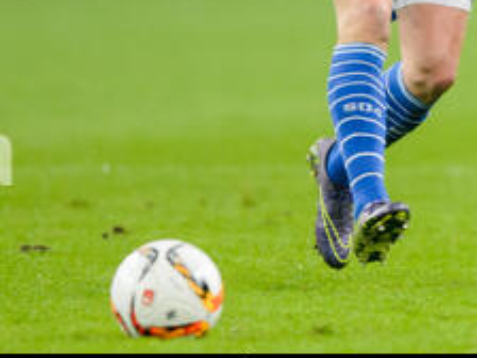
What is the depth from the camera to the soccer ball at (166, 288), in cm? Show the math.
Edges: (109, 288), (224, 288)
Real size across the view ≈ 30.2 cm
Size in the image = 224 − 109 = 115 px
Focal length ≈ 3770 px
Depth = focal length × real size ÷ size in the image = 3770 × 30.2 ÷ 115 = 990.0 cm
